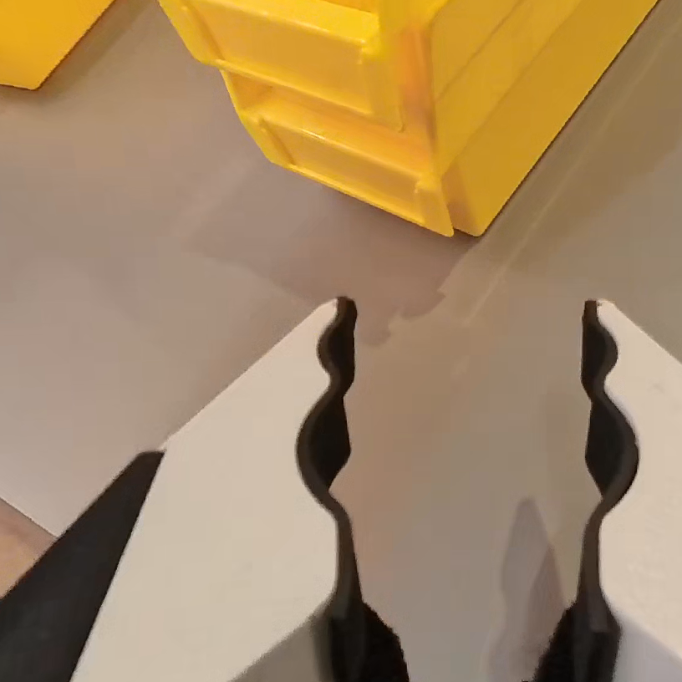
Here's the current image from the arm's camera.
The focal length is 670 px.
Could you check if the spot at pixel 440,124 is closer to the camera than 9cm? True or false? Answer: false
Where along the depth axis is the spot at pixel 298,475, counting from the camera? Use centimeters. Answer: roughly 9.0cm
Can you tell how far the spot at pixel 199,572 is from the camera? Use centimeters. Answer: roughly 7.8cm
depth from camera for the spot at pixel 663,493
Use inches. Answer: roughly 3.0in
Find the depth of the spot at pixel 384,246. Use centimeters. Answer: roughly 28.2cm
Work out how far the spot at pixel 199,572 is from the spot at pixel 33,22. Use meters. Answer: roughly 0.425m
